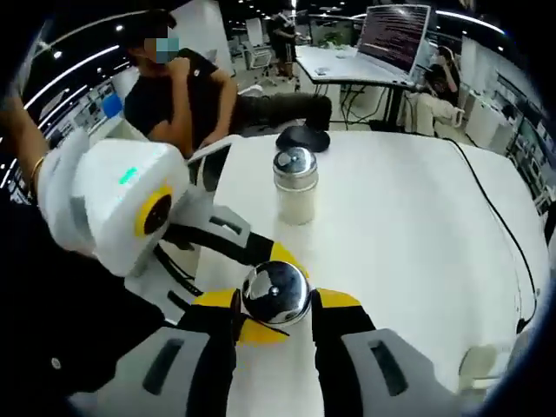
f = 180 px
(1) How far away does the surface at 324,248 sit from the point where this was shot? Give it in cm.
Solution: 20.8 centimeters
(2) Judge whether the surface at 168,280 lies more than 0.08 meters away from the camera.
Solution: Yes
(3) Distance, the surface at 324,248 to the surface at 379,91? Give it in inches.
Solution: 77.6 inches
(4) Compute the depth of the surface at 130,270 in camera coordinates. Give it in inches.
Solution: 2.8 inches
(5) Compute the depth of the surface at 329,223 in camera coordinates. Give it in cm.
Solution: 22.7 centimeters
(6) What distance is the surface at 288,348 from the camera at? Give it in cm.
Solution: 14.5 centimeters
